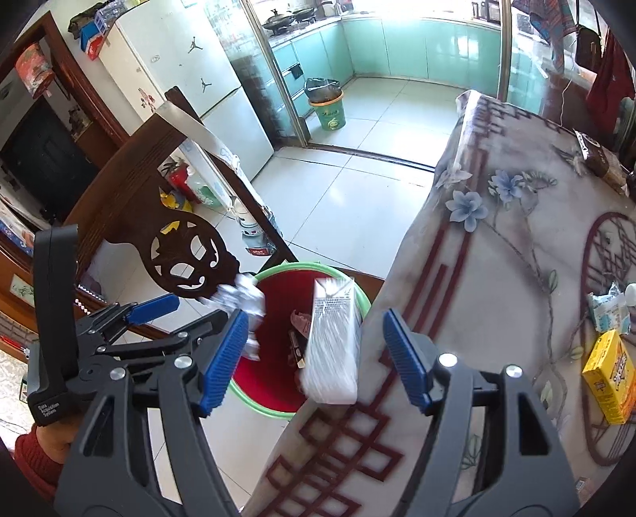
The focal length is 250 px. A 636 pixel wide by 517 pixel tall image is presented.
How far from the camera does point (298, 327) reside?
478 millimetres

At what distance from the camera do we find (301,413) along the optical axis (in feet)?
0.714

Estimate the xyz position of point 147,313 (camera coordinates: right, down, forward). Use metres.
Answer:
(-0.158, 0.060, 0.183)

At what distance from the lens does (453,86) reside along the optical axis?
1.733 metres

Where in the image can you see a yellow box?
[610, 376]

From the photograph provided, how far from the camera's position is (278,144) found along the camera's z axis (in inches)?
69.66

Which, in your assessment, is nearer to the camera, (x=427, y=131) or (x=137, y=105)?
(x=137, y=105)

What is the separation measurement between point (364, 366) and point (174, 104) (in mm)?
486

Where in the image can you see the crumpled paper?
(246, 296)

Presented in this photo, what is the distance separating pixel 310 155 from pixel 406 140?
670mm

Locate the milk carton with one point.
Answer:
[332,346]

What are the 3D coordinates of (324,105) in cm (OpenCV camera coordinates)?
(5.6, -101.5, 151.4)

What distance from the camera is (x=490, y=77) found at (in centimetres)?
139.2

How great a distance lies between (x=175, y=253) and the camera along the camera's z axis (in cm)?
41.7

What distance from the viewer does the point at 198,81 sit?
0.994m

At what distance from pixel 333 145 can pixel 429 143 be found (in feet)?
2.177

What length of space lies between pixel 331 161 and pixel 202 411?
5.241 feet

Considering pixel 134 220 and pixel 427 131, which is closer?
pixel 134 220

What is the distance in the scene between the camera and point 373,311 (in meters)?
0.257

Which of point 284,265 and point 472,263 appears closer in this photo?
point 472,263

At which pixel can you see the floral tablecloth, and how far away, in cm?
[497,246], 23.0 cm
